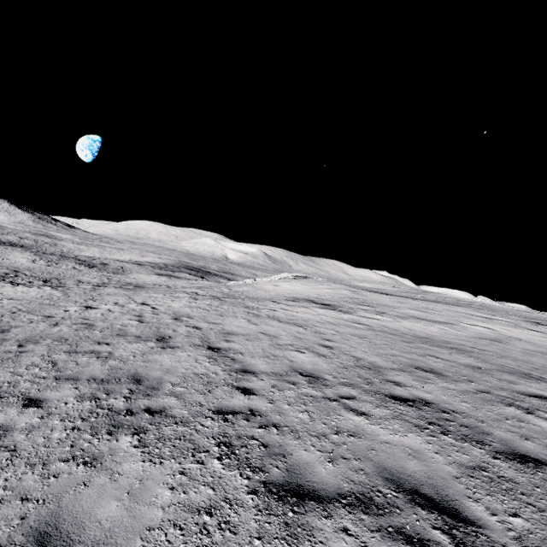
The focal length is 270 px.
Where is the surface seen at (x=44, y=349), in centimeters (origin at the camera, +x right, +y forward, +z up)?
(-698, 835, -234)

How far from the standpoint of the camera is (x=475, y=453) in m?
4.64

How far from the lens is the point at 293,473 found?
3848 millimetres

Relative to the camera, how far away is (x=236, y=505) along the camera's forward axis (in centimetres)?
328

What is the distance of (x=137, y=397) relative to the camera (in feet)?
18.7

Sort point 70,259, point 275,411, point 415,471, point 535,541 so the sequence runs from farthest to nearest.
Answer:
point 70,259, point 275,411, point 415,471, point 535,541

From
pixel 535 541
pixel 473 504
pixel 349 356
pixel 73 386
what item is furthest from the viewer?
pixel 349 356

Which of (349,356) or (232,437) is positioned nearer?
(232,437)

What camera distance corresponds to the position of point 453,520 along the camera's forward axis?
329 centimetres

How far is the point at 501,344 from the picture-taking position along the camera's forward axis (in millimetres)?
14672

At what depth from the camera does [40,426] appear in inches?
179

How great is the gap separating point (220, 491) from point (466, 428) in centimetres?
490

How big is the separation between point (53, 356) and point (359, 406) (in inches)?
329

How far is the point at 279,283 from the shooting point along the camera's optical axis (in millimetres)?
32156

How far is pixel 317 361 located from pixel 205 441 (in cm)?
492

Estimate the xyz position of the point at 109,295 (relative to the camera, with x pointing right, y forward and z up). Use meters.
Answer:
(-13.48, 22.53, -1.80)

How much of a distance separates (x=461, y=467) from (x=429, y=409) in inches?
75.0

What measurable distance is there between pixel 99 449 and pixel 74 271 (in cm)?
4652

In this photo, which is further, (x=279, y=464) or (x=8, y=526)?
(x=279, y=464)

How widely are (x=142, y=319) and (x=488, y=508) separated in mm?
13578

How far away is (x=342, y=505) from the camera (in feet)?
11.1

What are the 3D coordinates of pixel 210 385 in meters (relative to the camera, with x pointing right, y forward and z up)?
(-1.49, 6.50, -2.67)

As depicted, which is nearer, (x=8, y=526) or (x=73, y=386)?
(x=8, y=526)
